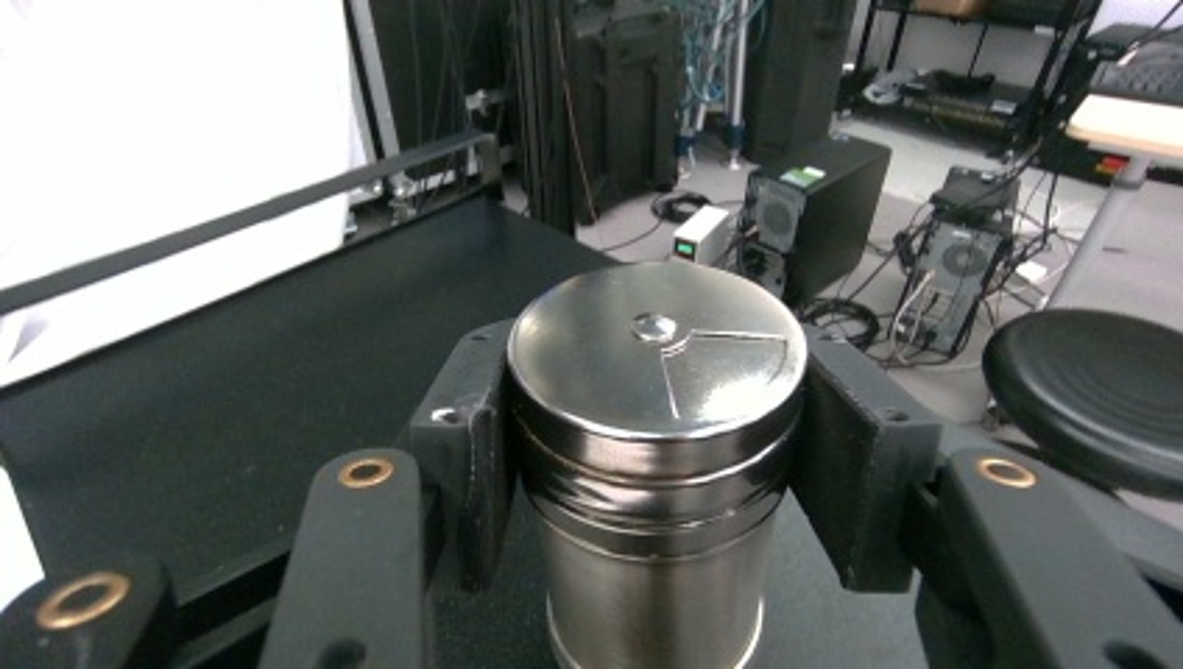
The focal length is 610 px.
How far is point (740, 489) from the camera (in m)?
0.07
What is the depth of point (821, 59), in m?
2.09
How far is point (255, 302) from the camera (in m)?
0.23
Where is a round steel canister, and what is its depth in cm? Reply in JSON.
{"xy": [659, 347], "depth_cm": 7.8}
